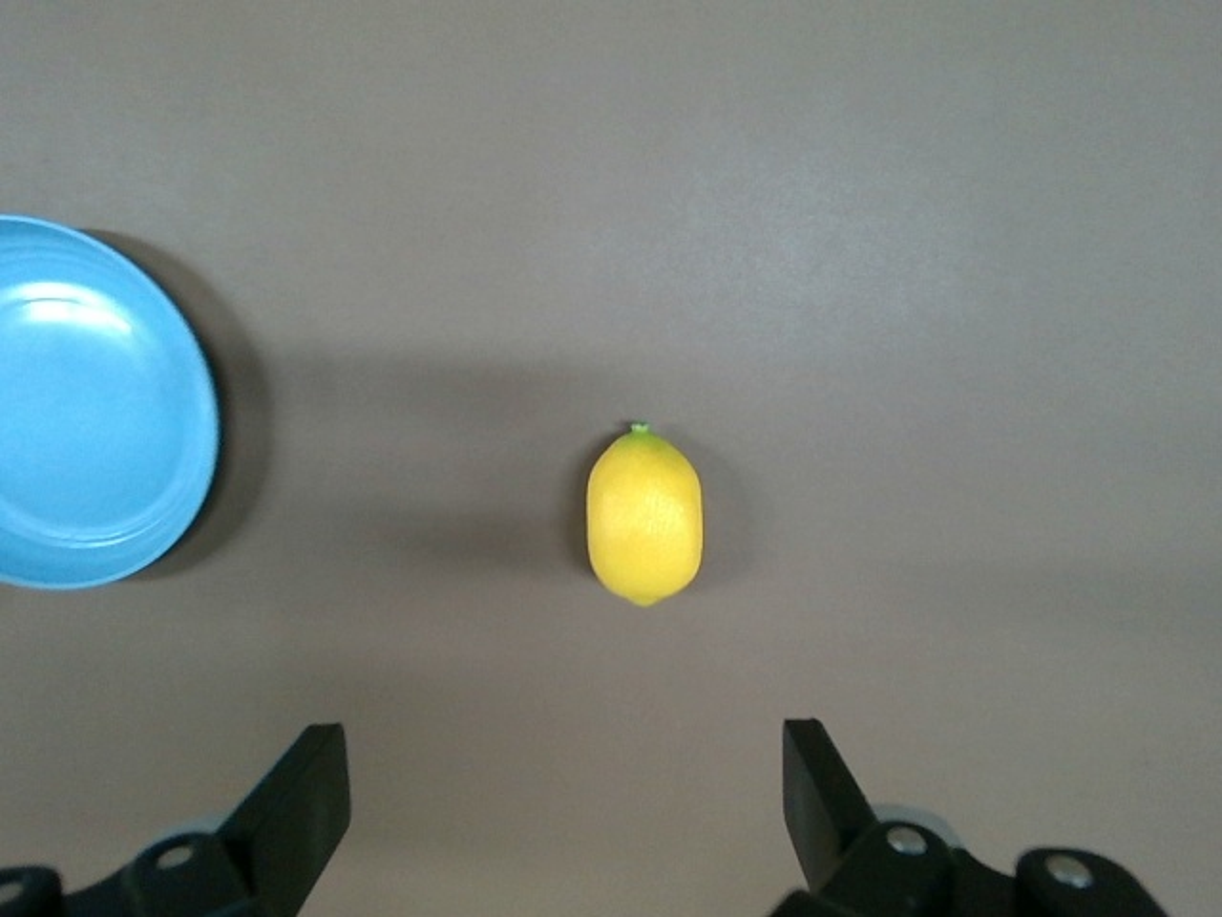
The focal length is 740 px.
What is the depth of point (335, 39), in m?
0.368
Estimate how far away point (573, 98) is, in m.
0.370
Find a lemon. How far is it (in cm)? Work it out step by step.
Position in the image: (642, 495)
Edges: (644, 425), (644, 604)
Size in pixels = 604 - 425 = 179 px
Actual size ≈ 9.1 cm
Distance from the camera = focal length · actual size / size in pixels = 740 · 9.1 / 179 = 37.6 cm
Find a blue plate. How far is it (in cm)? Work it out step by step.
Position in the image: (107, 396)
Edges: (109, 249), (109, 581)
Size in pixels = 581 - 249 = 332 px
Actual size ≈ 18.0 cm
Distance from the camera = focal length · actual size / size in pixels = 740 · 18.0 / 332 = 40.1 cm
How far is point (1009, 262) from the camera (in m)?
0.377
